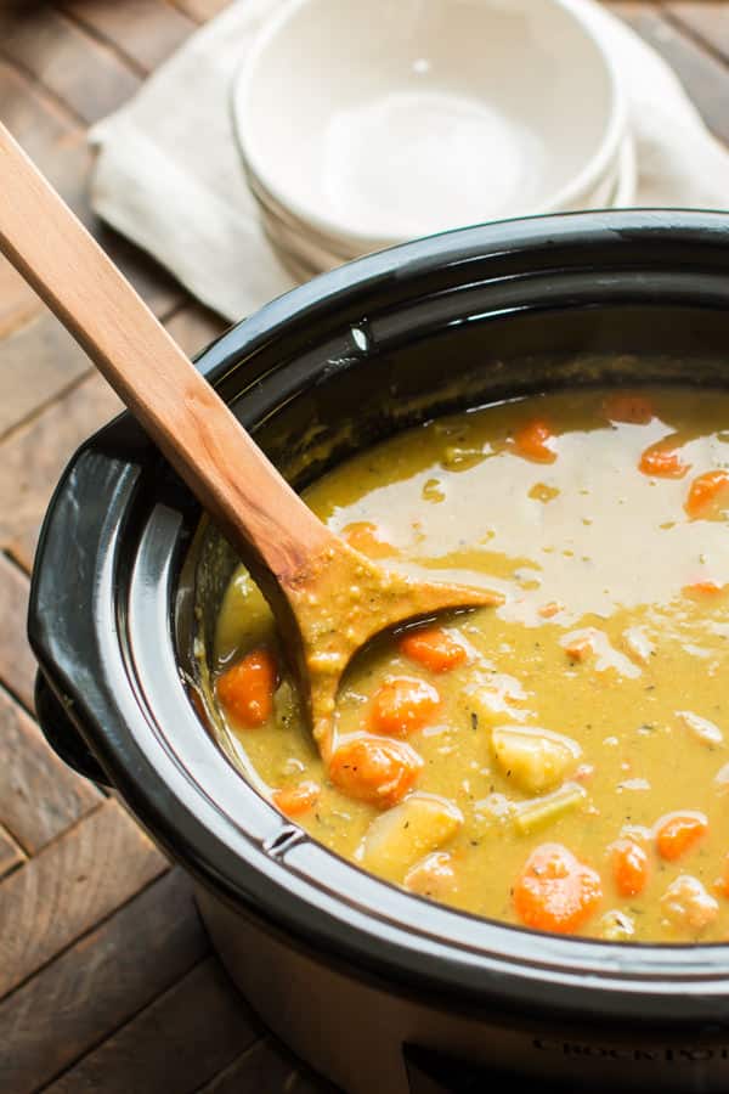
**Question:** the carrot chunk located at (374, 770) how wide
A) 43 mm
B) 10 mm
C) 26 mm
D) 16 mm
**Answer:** C) 26 mm

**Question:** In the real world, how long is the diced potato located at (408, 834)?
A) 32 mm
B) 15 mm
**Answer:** A) 32 mm

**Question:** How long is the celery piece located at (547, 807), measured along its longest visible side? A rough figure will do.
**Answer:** 23 mm

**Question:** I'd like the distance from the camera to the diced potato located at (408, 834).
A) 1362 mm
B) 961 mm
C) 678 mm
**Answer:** C) 678 mm

